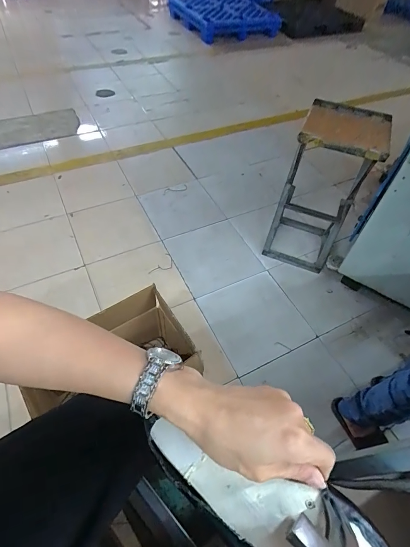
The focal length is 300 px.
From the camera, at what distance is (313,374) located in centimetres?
122.9

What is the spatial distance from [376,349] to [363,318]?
0.506 feet

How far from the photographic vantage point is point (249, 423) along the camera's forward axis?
223mm

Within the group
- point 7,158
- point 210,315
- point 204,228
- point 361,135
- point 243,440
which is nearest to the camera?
point 243,440

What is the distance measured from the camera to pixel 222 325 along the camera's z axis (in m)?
1.353

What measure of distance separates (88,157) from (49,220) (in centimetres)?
72.4

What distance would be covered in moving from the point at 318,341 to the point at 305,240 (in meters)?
0.629

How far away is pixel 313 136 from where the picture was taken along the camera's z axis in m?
1.041

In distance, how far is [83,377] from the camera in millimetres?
233

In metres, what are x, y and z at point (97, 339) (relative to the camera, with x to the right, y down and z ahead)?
(-0.089, 0.054, 0.252)

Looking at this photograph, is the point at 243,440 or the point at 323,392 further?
the point at 323,392

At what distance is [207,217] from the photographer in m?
1.741

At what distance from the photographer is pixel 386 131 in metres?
1.078

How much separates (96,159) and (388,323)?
2.076 meters

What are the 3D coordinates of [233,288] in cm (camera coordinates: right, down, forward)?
(13.6, 7.2, 147.0)

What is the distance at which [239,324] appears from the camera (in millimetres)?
1350

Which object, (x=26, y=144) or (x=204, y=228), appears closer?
(x=204, y=228)

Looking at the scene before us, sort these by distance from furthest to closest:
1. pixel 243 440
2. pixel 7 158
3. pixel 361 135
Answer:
pixel 7 158 → pixel 361 135 → pixel 243 440

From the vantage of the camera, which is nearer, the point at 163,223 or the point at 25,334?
the point at 25,334

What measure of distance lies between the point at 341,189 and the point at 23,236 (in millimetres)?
1888

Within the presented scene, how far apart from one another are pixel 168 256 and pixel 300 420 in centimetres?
134.4

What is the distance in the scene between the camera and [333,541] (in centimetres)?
21.8

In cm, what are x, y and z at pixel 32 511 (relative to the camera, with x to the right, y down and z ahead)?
(-19.7, 27.3, 34.8)
